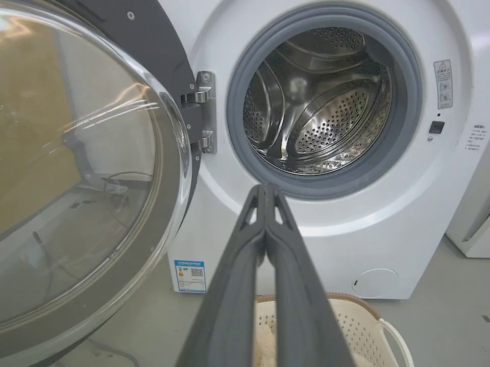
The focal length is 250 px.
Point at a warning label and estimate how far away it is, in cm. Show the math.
Location: (442, 65)
Edge pixels: (442, 60), (446, 108)
Size in pixels = sqrt((446 - 442)^2 + (108 - 60)^2) = 48 px
Physical size: about 7.9 cm
Depth = focal length * physical size / size in pixels = 250 * 7.9 / 48 = 41.1 cm
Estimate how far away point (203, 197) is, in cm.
48.0
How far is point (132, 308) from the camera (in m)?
0.601
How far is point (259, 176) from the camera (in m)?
0.482
